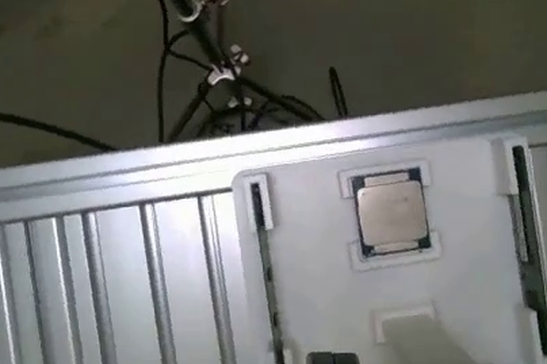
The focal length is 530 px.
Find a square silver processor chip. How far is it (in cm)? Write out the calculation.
Pixel: (390, 200)
Opposite edges: (386, 174), (397, 252)
Size in pixels = sqrt((397 - 386)^2 + (252 - 174)^2) = 79 px
True size ≈ 5.0 cm
Distance = focal length * true size / size in pixels = 530 * 5.0 / 79 = 33.5 cm
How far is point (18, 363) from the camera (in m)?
0.352
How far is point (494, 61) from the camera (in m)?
1.238
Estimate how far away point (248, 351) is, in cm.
35.7
